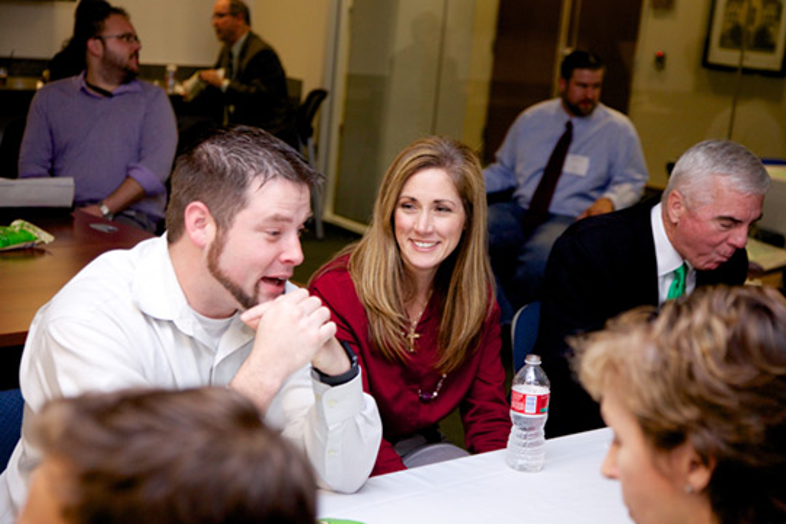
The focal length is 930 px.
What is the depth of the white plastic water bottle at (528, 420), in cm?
189.6
